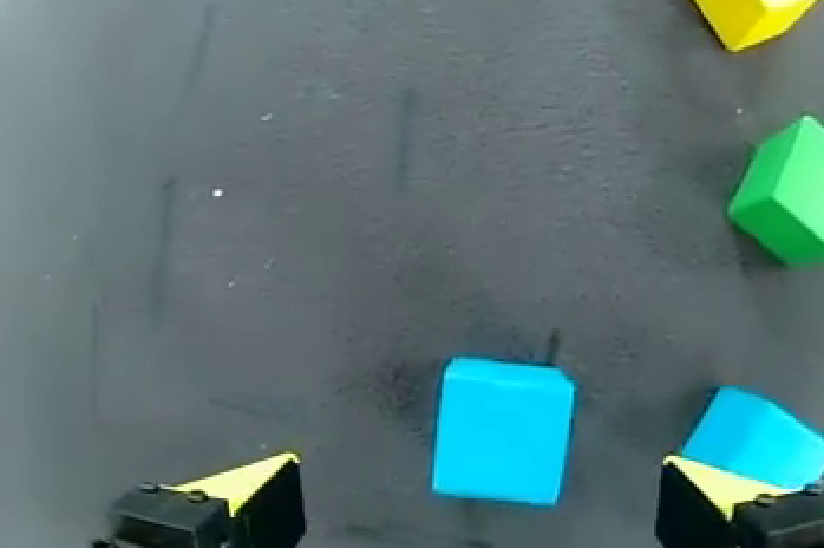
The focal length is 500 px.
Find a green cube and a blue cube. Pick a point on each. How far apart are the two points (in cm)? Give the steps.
Green cube: at (803, 194), depth ≈ 11.1 cm
Blue cube: at (506, 412), depth ≈ 11.4 cm
Difference in the image plane ≈ 9.6 cm
Depth difference = 11.4 - 11.1 = 0.3 cm
Total distance = √(difference in the image plane² + depth difference²) = √(9.6² + 0.3²) = 9.6 cm
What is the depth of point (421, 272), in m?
0.145
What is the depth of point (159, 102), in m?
0.152
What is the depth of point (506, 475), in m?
0.113
